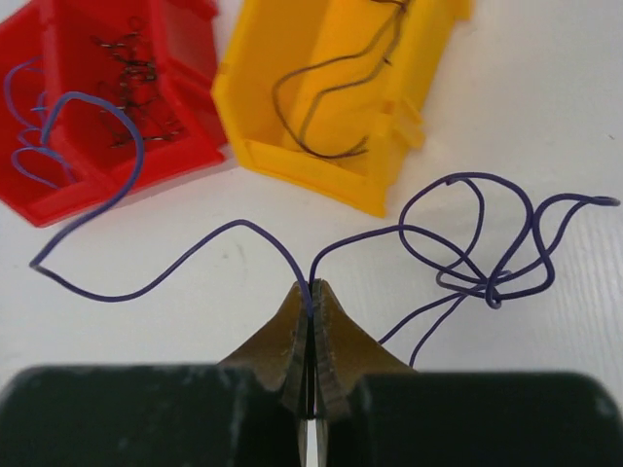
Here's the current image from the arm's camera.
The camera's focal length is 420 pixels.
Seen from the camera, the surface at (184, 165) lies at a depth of 33.6 centimeters.
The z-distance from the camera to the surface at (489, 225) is 26.5 centimeters.
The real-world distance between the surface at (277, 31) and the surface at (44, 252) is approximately 36.3 centimeters.
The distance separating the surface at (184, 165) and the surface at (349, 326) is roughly 27.4 centimeters.
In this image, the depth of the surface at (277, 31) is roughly 28.5 centimeters.
